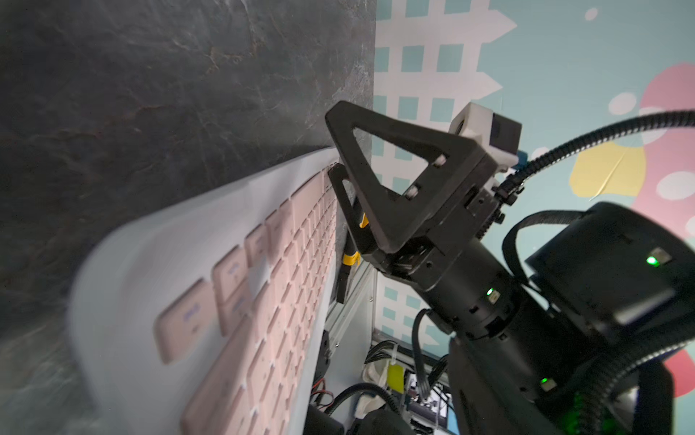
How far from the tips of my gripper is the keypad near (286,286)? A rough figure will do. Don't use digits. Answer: forty-seven millimetres
